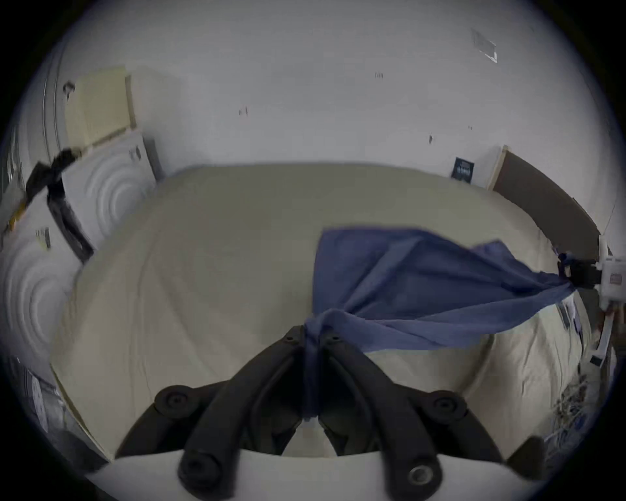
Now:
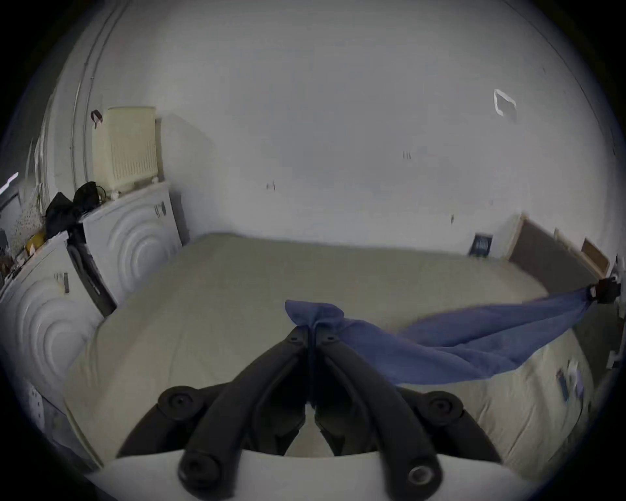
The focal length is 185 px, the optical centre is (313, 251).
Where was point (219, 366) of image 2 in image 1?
[186, 258]
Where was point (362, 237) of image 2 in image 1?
[337, 154]
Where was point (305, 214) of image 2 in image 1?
[278, 134]
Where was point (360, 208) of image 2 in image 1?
[334, 124]
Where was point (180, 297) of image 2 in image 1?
[154, 216]
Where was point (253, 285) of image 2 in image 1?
[226, 192]
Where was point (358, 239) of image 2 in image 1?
[334, 156]
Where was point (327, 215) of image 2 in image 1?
[301, 132]
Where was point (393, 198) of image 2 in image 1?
[367, 114]
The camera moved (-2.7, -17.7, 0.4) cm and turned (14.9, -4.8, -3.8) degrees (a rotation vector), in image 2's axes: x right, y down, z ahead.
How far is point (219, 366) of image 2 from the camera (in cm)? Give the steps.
Same point in image 1: (186, 258)
Lens distortion: too large to triangulate
Depth ≈ 33.4 cm
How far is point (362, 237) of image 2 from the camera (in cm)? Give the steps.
Same point in image 1: (337, 154)
Lens distortion: too large to triangulate
Depth ≈ 93.8 cm
